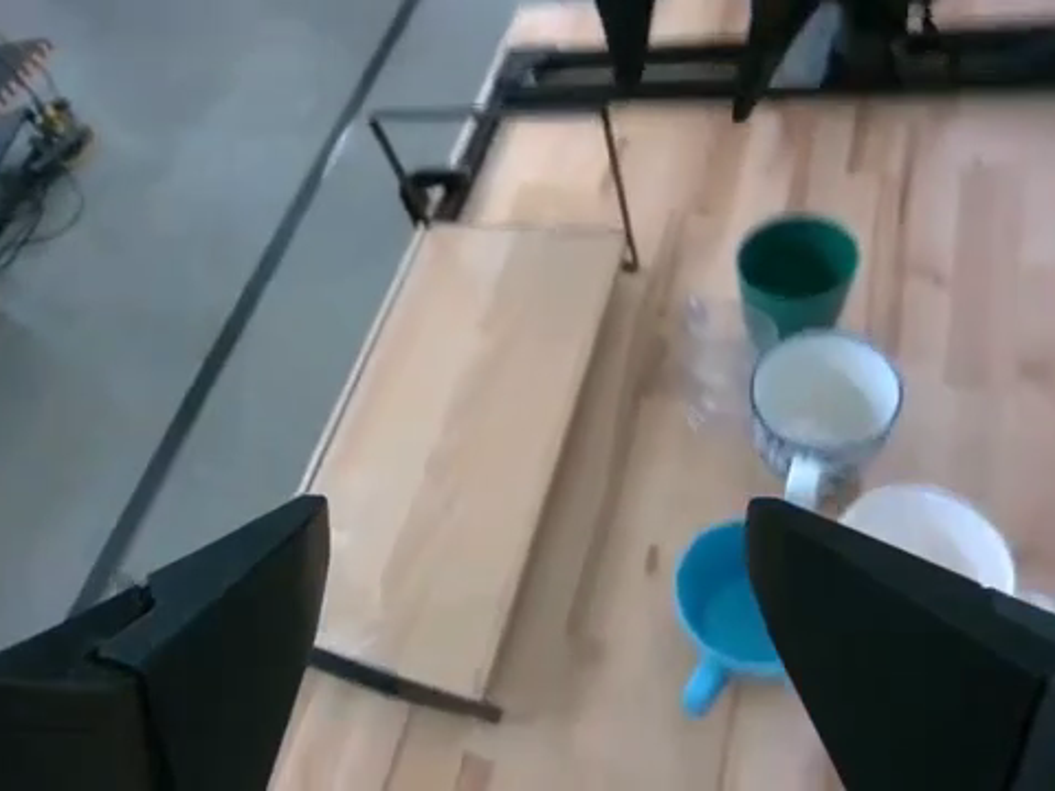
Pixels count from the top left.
(1) How broad is the white mug at <827, 385> (mm)? Reply in plain English.
Solution: Around 92 mm across.
(2) Next: the blue cup or the handle at <711, 677>, which is closer to the camera? Reply in plain English.
Solution: It's the handle.
(3) How much is the distance from the blue cup at <719, 611> to the handle at <711, 677> (mm)? Reply in plain English.
Solution: It's about 94 mm.
(4) depth of the white mug at <827, 385>
Use mm. Reply in plain English.
Solution: About 441 mm from the camera.
